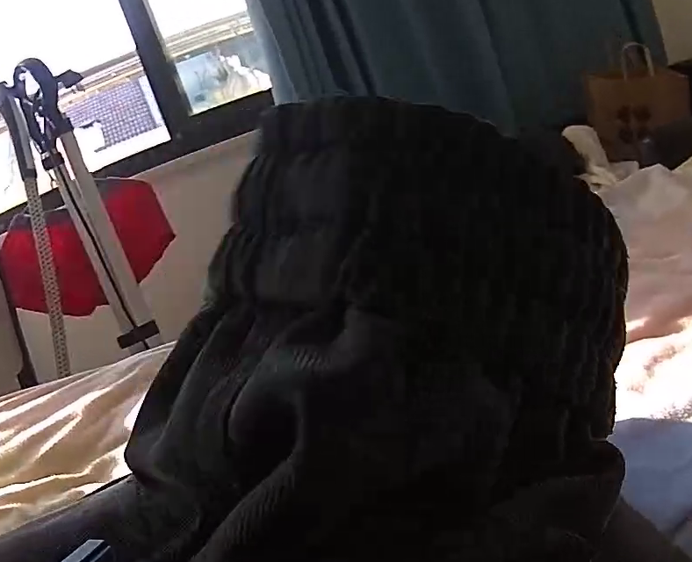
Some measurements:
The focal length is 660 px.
**Which is further into the scene, the garment steamer at (97, 214) or the brown paper bag at (638, 95)?**
the brown paper bag

**Say whether the surface at (246, 85) sits closer to the lens than the black ribbed garment at (406, 349) does. (yes/no)**
no

**Estimate the distance between the camera and the surface at (205, 91). Measure in feet.**
Maybe 6.1 feet.

**When you look at this picture and think about how far things are from the camera, which would you say is nearer, the surface at (7, 63) or the surface at (435, 495)?**
Looks like the surface at (435, 495).

**What's farther from the viewpoint: the surface at (470, 39) or the surface at (443, 171)?**
The surface at (470, 39) lies farther out.

**Depth estimate for the surface at (584, 68), please. Measure in feet.**
Around 6.1 feet.

